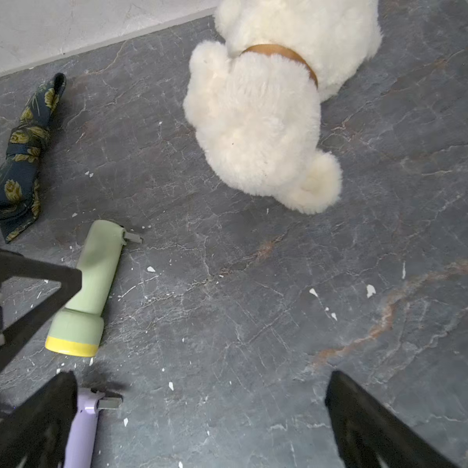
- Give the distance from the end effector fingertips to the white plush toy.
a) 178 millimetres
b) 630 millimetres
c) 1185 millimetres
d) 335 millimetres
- a
